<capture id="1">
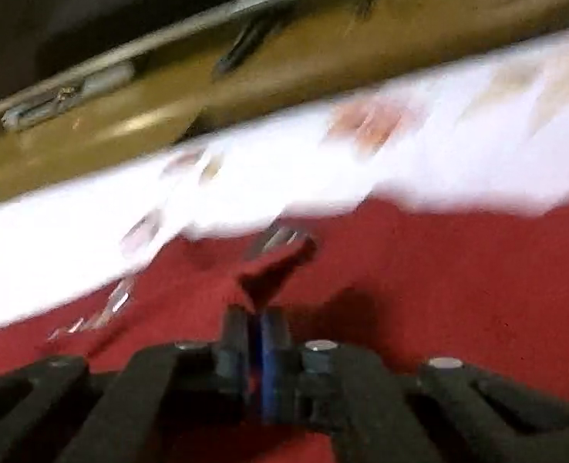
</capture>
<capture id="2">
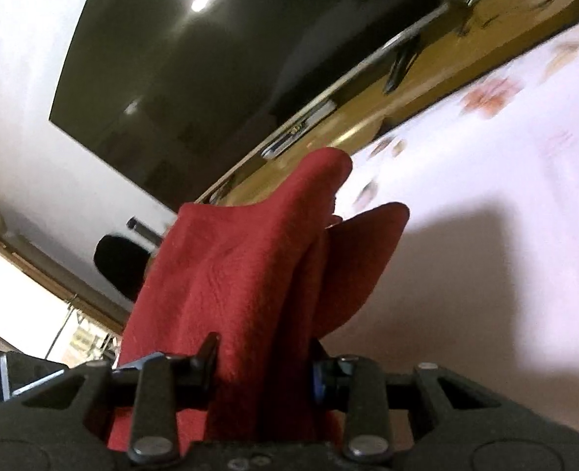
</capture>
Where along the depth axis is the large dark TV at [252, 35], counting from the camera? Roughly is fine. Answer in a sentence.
The distance between the camera and the large dark TV at [252, 35] comes out to 778 millimetres.

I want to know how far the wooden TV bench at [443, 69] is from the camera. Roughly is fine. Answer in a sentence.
The wooden TV bench at [443, 69] appears at a camera distance of 590 millimetres.

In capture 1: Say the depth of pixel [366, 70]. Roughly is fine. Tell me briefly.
Pixel [366, 70] lies at roughly 672 millimetres from the camera.

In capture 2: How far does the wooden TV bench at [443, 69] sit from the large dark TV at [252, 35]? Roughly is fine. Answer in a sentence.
In the real scene, the large dark TV at [252, 35] and the wooden TV bench at [443, 69] are separated by 448 millimetres, point to point.

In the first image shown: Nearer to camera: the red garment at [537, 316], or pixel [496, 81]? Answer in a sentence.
Of pixel [496, 81] and the red garment at [537, 316], the one nearer the lens is the red garment at [537, 316].

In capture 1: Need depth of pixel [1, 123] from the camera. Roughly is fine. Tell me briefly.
The range from the camera to pixel [1, 123] is 1051 millimetres.

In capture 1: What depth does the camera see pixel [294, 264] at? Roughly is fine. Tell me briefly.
Pixel [294, 264] has a depth from the camera of 282 millimetres.

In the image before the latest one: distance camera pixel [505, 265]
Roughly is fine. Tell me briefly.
From the lens, pixel [505, 265] is about 232 millimetres away.

